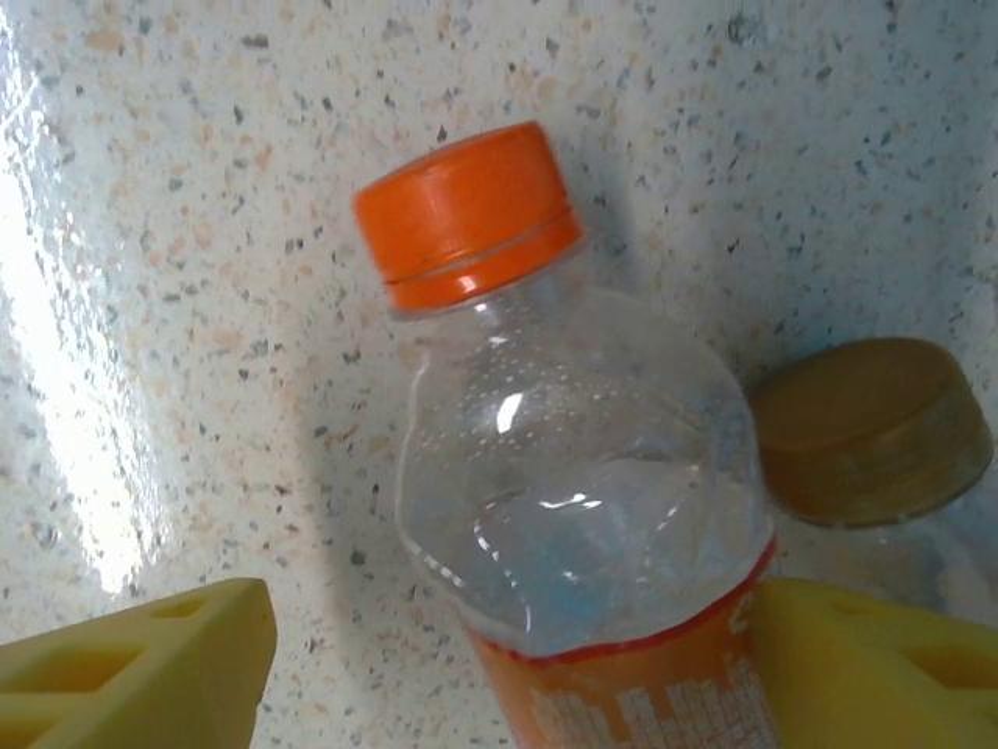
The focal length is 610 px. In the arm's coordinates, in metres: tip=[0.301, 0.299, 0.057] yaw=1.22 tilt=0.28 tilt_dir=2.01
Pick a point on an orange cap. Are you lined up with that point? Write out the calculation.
Orange cap: pixel (476, 214)
Going straight down, the gripper lands at: (509, 604)
Offset right in the image ≈ -0.002 m
Offset up in the image ≈ 0.058 m
Image right, in the arm's axes = (cos(yaw), sin(yaw)) = (cos(1.22), sin(1.22)) = (0.344, 0.939)
Image up, in the arm's axes = (-sin(yaw), cos(yaw)) = (-0.939, 0.344)
Move = offset right × image right + offset up × image up = -0.002 × (0.344, 0.939) + 0.058 × (-0.939, 0.344) = (-0.055, 0.018) m
Goal = tip + move = (0.301, 0.299) + (-0.055, 0.018) = (0.246, 0.317) m
Distance to move = √((-0.055)² + 0.018²) = 0.058 m
Lined up (within 0.02 m)? 0.058 ≥ 0.02, so no
